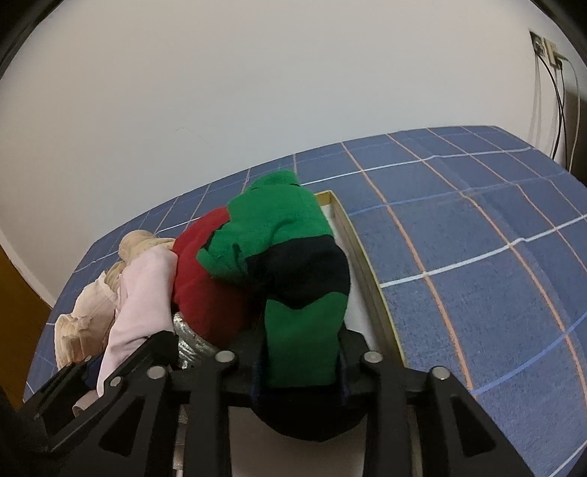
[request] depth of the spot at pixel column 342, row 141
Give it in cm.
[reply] The camera is 38.9 centimetres from the spot at pixel column 342, row 141.
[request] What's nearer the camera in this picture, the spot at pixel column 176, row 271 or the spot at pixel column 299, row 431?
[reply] That's the spot at pixel column 299, row 431.
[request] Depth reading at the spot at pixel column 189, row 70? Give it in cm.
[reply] Approximately 27.1 centimetres.
